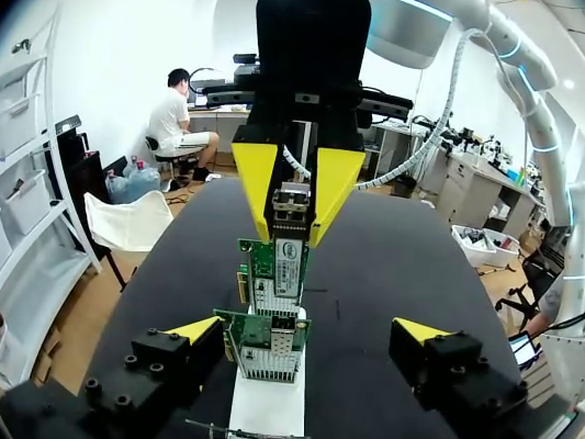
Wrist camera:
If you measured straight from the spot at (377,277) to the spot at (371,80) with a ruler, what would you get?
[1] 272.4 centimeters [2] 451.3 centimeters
[1]
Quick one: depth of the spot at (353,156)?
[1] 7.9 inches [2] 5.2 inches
[2]
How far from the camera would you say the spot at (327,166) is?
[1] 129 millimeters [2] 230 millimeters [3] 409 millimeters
[1]
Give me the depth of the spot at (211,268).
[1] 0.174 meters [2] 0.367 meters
[2]
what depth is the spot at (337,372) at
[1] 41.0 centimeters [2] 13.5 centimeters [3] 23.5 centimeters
[3]
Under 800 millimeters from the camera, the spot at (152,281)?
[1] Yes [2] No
[1]
